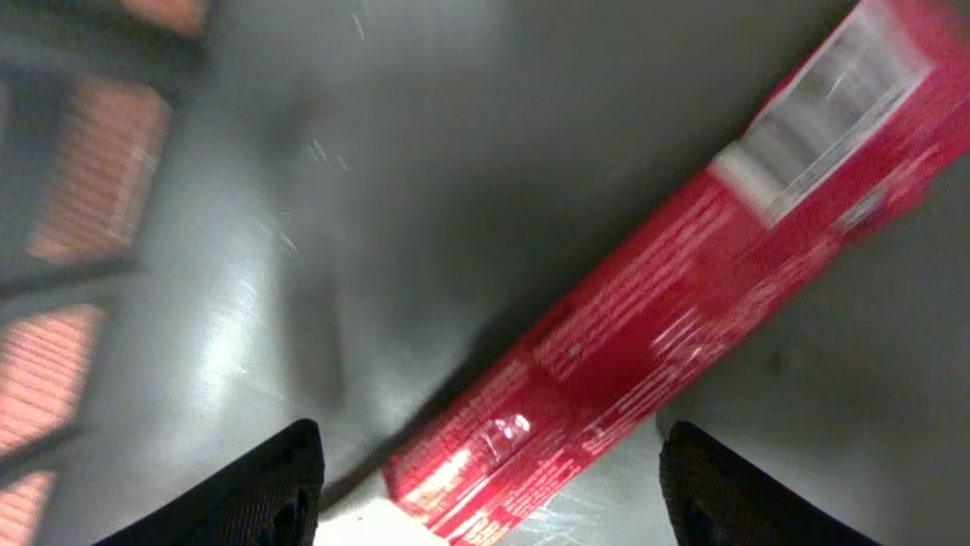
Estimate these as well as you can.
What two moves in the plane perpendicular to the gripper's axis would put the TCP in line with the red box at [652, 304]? 1.2 inches right and 1.1 inches up
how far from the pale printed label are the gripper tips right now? 3.4 inches
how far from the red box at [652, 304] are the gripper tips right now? 1.7 inches
